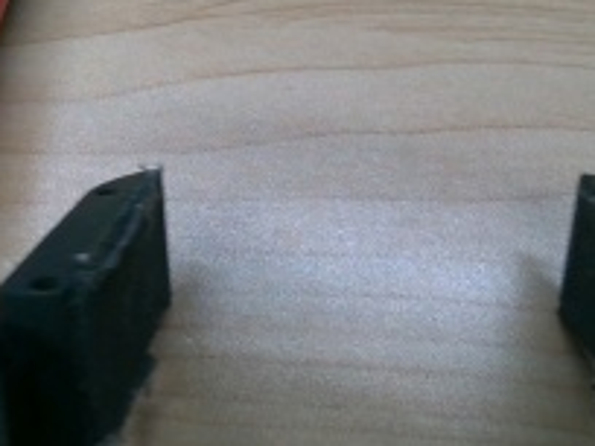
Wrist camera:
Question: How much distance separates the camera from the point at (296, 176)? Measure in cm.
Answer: approx. 11.9 cm

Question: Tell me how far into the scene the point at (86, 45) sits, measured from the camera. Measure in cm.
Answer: approx. 13.2 cm

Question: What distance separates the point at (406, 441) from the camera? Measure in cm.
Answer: approx. 9.9 cm

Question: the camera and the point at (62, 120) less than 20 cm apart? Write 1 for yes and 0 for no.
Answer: 1

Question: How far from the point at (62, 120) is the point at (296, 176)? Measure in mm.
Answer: approx. 47 mm

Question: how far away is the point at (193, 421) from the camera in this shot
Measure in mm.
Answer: approx. 101 mm

